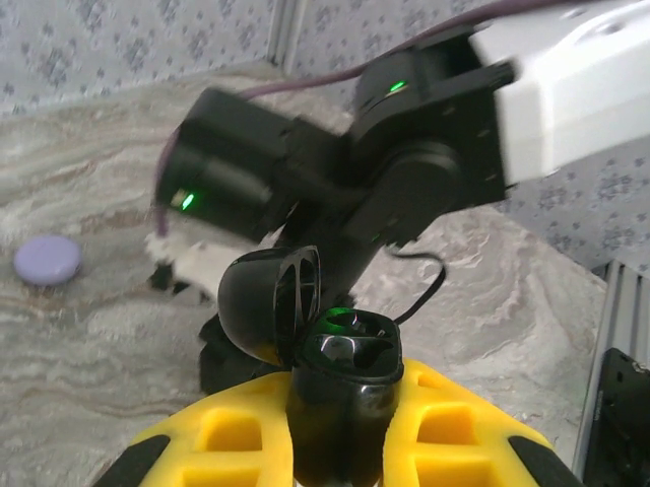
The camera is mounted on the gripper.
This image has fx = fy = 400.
Prompt: i need the depth for the charging case at x=340, y=401
[1] 2.9 centimeters
[2] 0.6 centimeters
[3] 1.4 centimeters
[4] 6.3 centimeters
Response: 4

Prompt: I need to know: is the point at x=305, y=70 nearer the camera than the point at x=15, y=289 is?
[1] Yes
[2] No
Response: 2

Prompt: Identify whichever of the point at x=89, y=84 and the point at x=468, y=337 lies farther from the camera.
[1] the point at x=89, y=84
[2] the point at x=468, y=337
Response: 1

Prompt: dist the point at x=612, y=271 to the charging case at x=340, y=401?
[1] 71.3 centimeters
[2] 38.7 centimeters
Response: 1

